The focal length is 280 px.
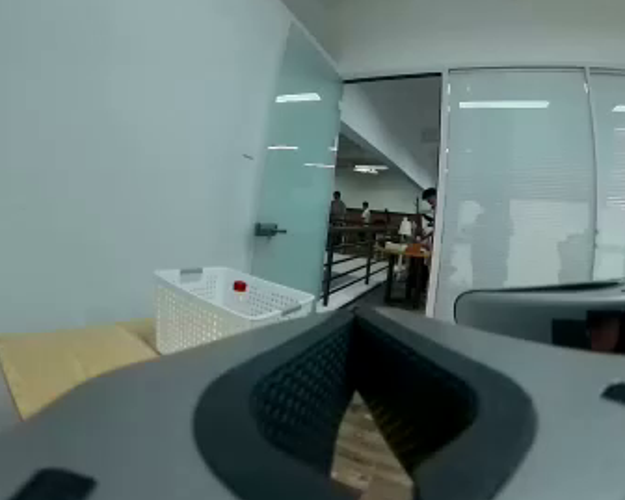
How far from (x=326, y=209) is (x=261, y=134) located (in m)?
0.92

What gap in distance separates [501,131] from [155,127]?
7.051ft

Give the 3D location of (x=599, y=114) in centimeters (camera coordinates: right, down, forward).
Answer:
(203.6, -82.7, 121.2)

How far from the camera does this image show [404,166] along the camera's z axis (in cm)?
358.9

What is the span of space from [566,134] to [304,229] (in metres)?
2.06

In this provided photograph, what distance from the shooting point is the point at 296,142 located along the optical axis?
1813 millimetres

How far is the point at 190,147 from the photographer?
1236mm

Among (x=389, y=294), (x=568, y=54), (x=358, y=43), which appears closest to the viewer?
(x=568, y=54)

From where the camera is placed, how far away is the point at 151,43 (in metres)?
0.90

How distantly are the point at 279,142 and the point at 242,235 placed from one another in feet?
2.02

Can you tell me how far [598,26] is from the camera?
3.367 feet

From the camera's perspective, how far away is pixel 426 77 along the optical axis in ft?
6.03

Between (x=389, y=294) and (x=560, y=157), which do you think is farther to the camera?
(x=389, y=294)

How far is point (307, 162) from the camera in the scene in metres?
1.96

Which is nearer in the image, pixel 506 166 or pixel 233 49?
pixel 233 49

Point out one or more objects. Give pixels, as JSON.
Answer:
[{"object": "basket", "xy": [226, 305]}]

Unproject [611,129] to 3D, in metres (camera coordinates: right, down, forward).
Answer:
(2.091, -0.703, 1.190)

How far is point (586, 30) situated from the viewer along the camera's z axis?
108.8 cm
